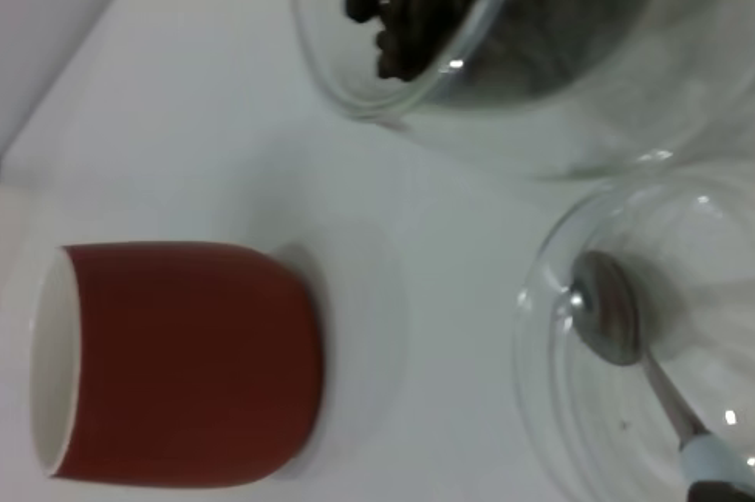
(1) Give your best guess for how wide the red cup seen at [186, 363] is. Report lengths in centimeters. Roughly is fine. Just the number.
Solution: 11
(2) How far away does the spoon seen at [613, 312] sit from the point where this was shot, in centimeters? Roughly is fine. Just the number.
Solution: 21
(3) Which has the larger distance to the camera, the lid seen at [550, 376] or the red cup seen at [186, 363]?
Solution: red cup
